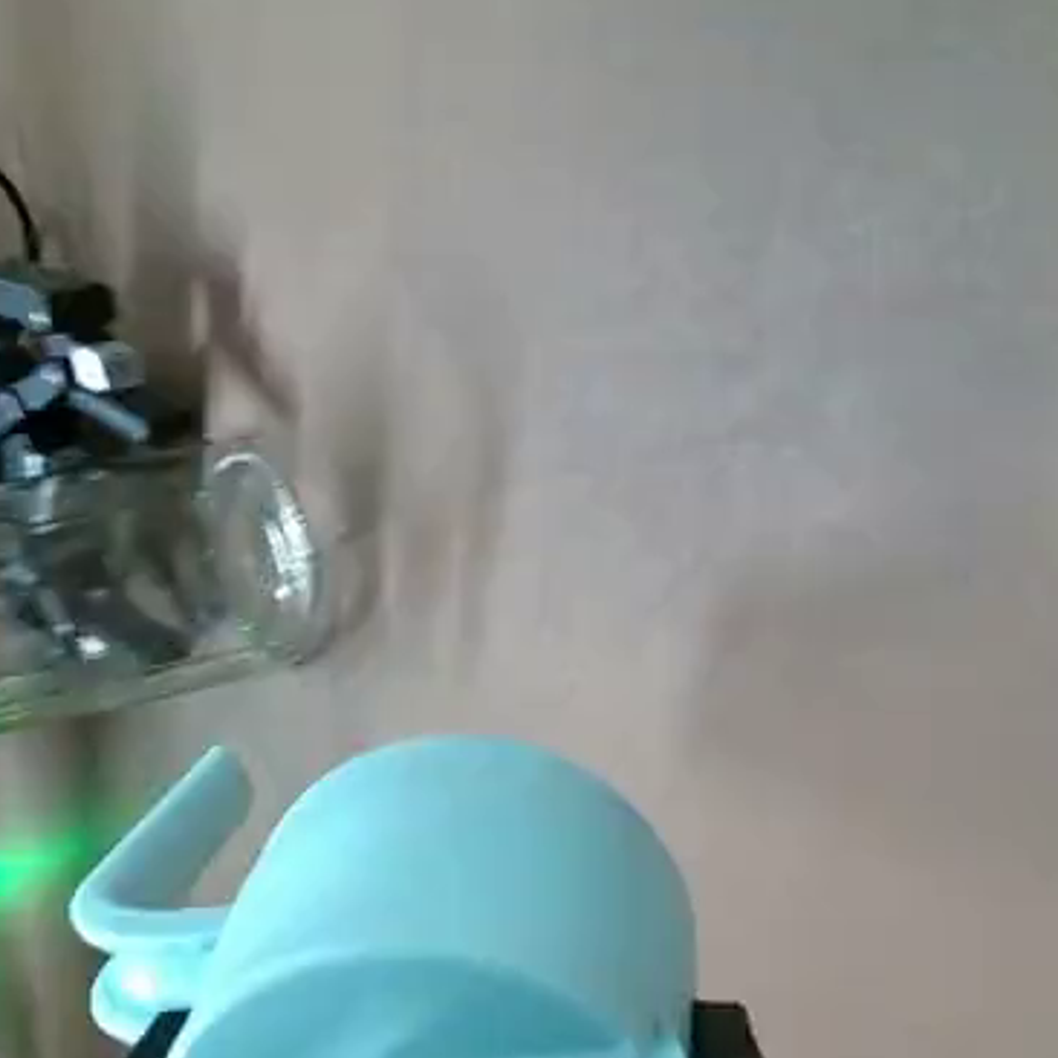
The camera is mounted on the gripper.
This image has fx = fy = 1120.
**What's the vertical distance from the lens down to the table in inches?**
The camera is 7.9 inches above the table.

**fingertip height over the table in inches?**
The fingertips are 4.7 inches off the table.

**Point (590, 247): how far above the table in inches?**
Relative to the table, the height of point (590, 247) is 0.0 inches.

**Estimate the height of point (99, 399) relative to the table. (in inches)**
Point (99, 399) is 2.3 inches above the table.

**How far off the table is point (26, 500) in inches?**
Point (26, 500) is 3.2 inches above the table.

